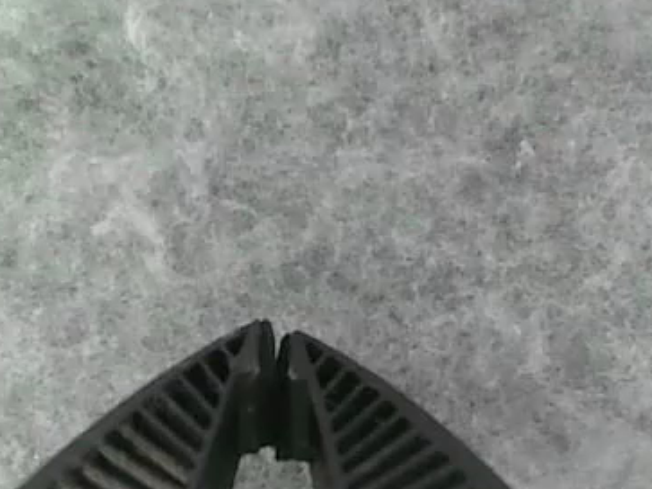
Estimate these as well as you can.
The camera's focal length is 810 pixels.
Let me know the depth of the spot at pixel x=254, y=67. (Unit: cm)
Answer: Its depth is about 14 cm.
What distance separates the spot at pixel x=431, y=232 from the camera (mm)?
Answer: The spot at pixel x=431, y=232 sits about 140 mm away.
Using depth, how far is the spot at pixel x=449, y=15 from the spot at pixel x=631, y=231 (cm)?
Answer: roughly 5 cm
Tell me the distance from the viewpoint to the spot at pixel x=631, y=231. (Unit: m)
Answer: Somewhere near 0.14 m.
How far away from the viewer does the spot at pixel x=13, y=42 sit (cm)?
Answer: 14 cm.
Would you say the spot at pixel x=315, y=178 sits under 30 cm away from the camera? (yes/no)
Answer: Yes
